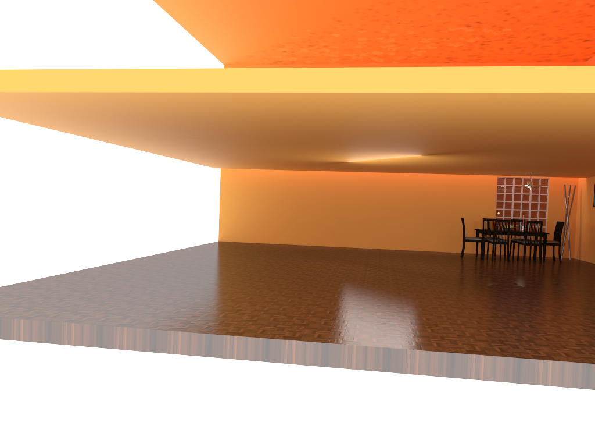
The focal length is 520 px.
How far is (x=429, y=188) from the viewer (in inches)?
456

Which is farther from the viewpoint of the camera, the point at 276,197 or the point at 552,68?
the point at 276,197

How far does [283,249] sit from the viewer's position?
10.8m

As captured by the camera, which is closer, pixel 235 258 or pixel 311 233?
pixel 235 258

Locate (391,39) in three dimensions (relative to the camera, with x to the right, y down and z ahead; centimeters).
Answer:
(181, -355, 994)

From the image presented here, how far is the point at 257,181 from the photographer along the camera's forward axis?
12196mm

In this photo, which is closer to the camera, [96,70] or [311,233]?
[96,70]

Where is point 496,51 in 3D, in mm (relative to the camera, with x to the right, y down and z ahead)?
(4042, -3488, 10467)

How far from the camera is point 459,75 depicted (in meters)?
3.36

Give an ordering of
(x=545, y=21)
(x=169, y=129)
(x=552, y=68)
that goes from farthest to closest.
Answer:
(x=545, y=21), (x=169, y=129), (x=552, y=68)

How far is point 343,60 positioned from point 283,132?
6627mm

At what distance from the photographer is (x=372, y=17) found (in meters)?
8.82

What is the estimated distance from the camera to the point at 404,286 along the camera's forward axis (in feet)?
20.7

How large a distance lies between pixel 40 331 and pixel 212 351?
1351mm

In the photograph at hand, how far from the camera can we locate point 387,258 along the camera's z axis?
31.6ft

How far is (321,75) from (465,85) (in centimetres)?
95

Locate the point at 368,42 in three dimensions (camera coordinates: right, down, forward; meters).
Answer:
(1.40, -3.57, 10.17)

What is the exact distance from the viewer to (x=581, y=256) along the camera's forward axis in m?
10.8

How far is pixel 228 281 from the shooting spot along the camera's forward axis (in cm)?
617

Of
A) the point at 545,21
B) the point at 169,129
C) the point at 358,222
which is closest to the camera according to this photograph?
the point at 169,129

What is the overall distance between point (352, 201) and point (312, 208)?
930 mm

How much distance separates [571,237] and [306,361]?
958 cm

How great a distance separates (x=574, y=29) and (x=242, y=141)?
6576 mm
